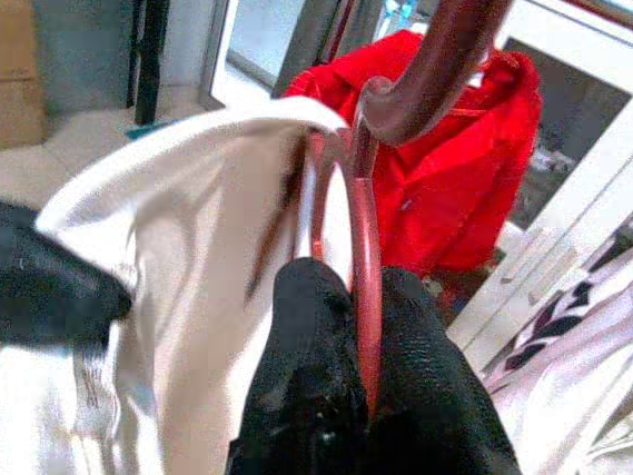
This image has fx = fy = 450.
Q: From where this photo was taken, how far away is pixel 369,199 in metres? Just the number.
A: 0.082
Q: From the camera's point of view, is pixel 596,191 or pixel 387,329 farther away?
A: pixel 596,191
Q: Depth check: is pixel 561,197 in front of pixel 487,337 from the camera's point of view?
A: Yep.
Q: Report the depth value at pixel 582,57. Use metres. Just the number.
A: 0.780
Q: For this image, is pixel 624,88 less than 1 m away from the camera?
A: Yep.
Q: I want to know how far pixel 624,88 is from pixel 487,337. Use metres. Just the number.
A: 0.603
